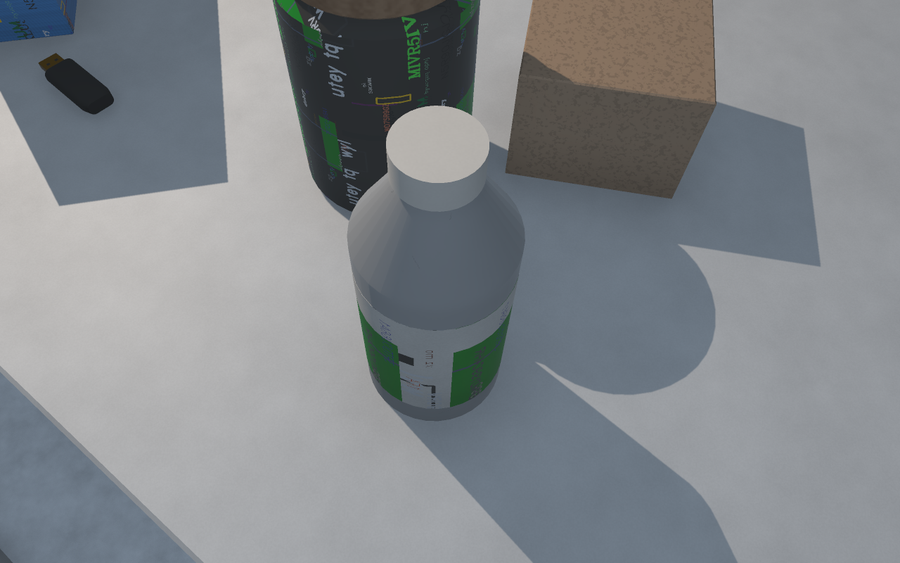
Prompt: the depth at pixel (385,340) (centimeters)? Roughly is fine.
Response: approx. 25 centimeters

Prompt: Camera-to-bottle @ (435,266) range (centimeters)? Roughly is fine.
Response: approx. 22 centimeters

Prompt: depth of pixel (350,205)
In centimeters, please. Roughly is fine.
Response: approx. 36 centimeters

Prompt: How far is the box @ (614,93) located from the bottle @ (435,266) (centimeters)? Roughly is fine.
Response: approx. 16 centimeters

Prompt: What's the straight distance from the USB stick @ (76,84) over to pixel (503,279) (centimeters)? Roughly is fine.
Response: approx. 31 centimeters

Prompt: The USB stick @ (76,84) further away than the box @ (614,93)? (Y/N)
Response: Y

